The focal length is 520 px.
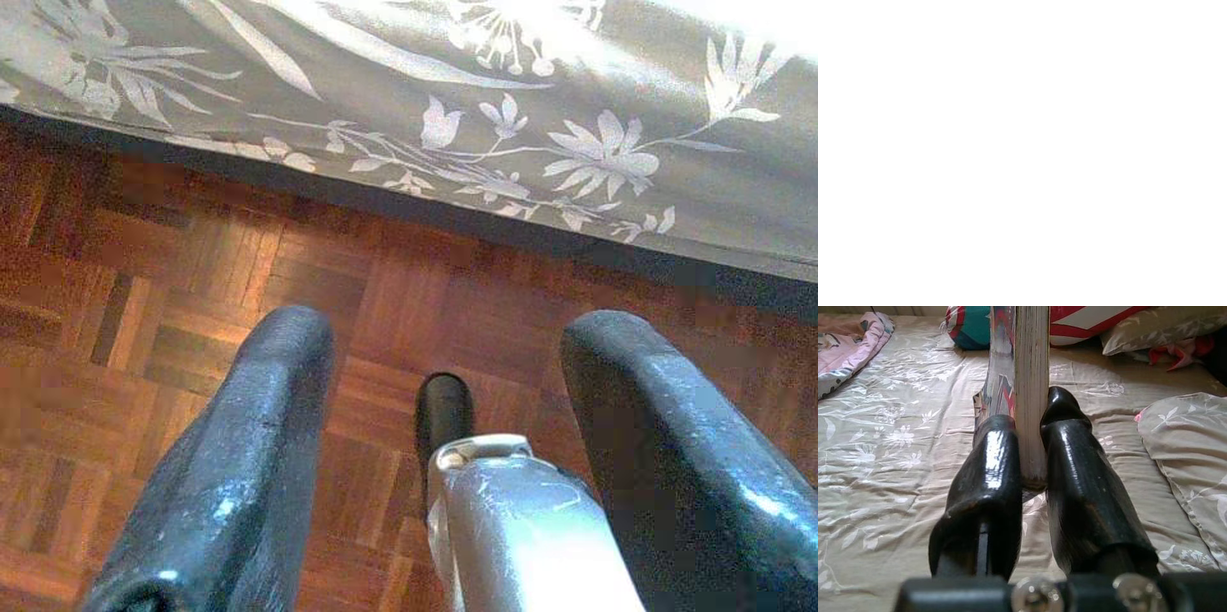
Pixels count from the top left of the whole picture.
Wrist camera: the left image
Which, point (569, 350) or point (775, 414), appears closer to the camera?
point (569, 350)

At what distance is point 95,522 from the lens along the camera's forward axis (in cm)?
66.9

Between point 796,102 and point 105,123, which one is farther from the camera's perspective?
point 105,123

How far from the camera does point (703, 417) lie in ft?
0.213

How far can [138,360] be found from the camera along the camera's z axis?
0.679 m

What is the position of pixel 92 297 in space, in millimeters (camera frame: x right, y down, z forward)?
(-430, -12, 688)

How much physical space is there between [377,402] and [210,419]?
0.622 metres

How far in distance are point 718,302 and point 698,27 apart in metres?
0.500

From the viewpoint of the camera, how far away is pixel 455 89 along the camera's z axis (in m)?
0.316

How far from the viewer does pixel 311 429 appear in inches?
3.28

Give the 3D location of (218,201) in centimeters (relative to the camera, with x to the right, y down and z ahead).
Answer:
(-26.0, -14.2, 68.9)

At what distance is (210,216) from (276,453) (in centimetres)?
68.9

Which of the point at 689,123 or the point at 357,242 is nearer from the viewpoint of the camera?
the point at 689,123

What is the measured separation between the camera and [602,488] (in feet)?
0.295

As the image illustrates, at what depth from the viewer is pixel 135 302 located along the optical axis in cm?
68.5

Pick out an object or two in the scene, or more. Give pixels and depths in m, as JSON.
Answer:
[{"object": "wooden parquet floor", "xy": [167, 293], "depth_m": 0.684}]

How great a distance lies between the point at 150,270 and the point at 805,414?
891mm

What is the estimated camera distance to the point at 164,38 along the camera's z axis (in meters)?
0.330
